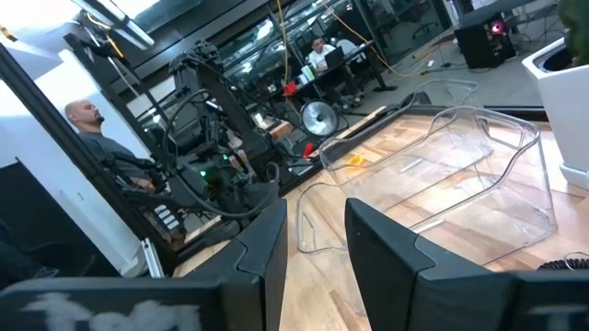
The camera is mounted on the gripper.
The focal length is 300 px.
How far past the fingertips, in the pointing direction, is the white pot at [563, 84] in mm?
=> 166 millimeters in the pointing direction.
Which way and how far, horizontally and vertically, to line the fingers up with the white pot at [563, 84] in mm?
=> Go 221 millimeters to the right and 30 millimeters up.
